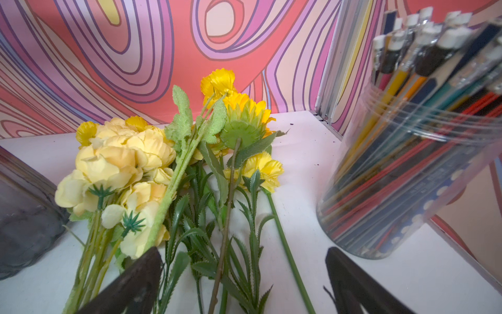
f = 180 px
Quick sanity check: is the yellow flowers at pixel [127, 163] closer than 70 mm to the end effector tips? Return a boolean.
false
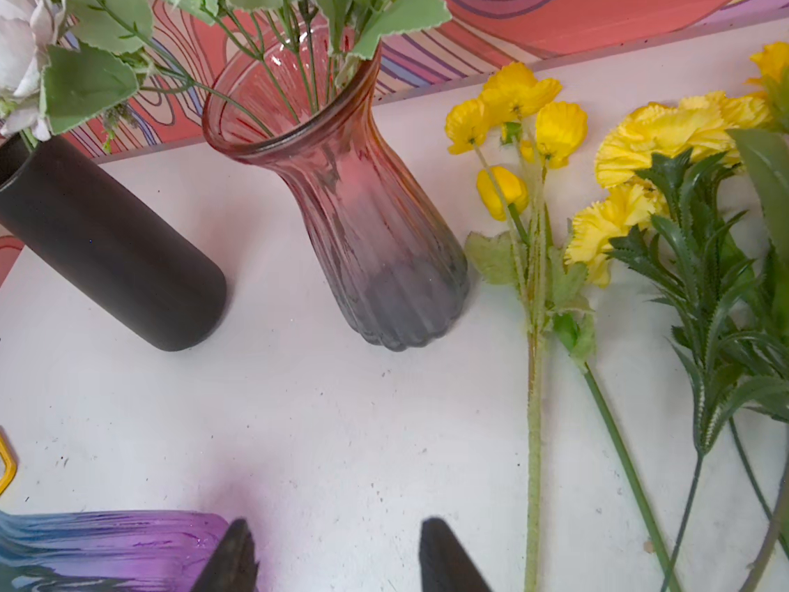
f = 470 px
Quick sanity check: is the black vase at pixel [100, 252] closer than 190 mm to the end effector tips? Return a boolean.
false
